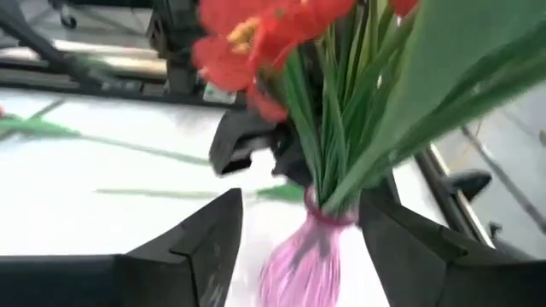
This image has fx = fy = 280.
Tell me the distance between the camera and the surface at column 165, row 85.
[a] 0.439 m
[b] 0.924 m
[a] 0.439 m

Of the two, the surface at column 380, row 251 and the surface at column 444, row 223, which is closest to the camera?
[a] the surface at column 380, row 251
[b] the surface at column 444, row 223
[a] the surface at column 380, row 251

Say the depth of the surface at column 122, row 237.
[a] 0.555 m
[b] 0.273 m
[b] 0.273 m

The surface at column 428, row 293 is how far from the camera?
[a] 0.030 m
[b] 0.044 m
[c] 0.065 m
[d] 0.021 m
[c] 0.065 m

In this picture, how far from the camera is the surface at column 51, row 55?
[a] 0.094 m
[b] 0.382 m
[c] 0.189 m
[b] 0.382 m

